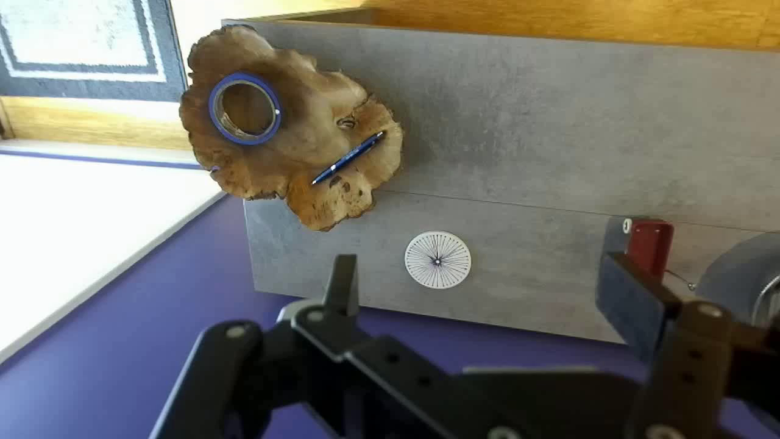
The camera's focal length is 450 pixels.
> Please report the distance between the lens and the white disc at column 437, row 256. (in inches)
approximately 27.6 in
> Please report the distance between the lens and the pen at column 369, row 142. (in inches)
approximately 23.8 in
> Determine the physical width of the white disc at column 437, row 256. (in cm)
approximately 10.5 cm
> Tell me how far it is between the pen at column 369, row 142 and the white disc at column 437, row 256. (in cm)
approximately 21.5 cm
